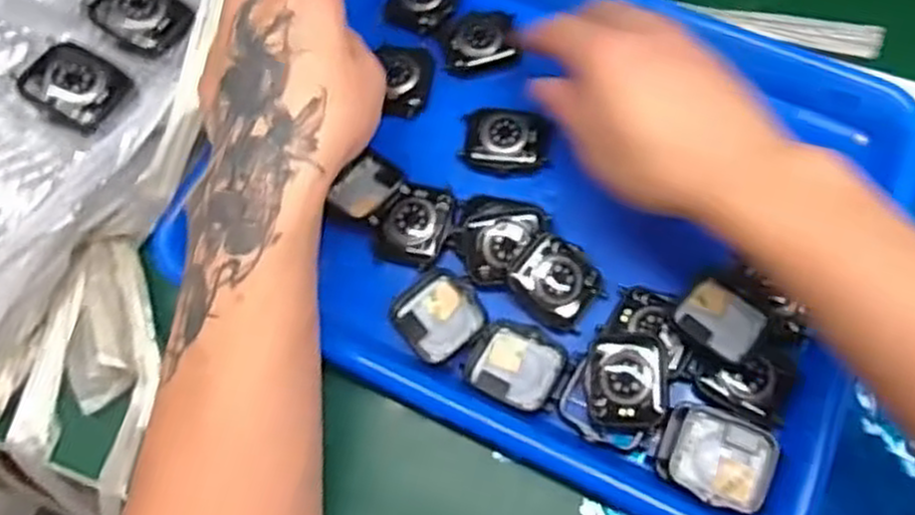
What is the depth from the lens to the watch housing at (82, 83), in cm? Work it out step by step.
Edge pixels: (41, 54), (108, 120)
Real size across the view: about 4.5 cm
Apparent size = sqrt((108 - 41)^2 + (120 - 54)^2) = 94 px
Focal length: about 780 px
Depth = focal length * real size / apparent size = 780 * 4.5 / 94 = 37.3 cm
